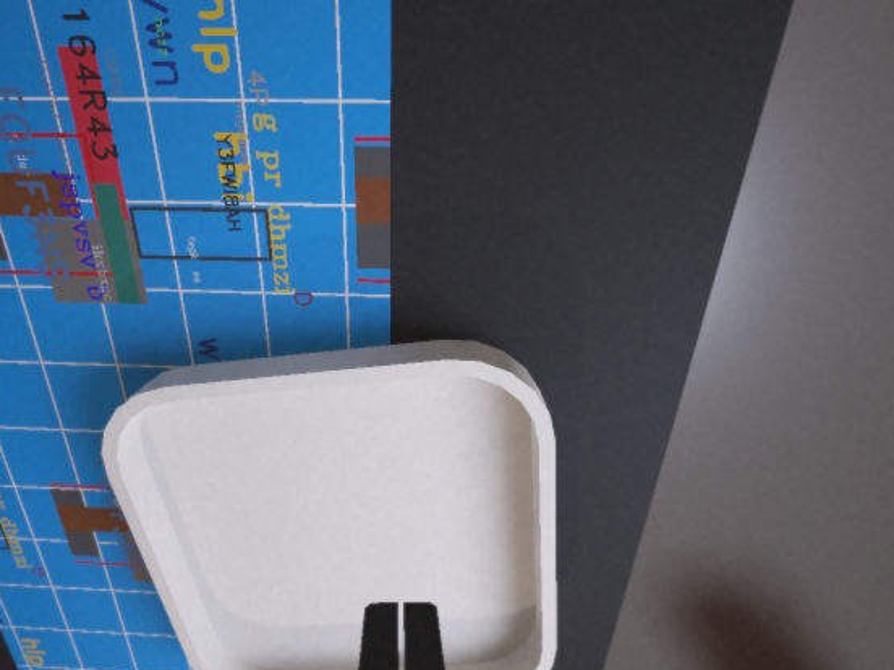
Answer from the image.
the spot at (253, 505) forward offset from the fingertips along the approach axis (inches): 5.4
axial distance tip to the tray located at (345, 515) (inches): 5.3
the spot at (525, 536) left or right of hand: right
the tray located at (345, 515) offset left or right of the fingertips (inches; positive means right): -1.1
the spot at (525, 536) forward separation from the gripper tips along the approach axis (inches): 5.0
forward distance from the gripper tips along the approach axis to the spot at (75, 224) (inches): 6.4
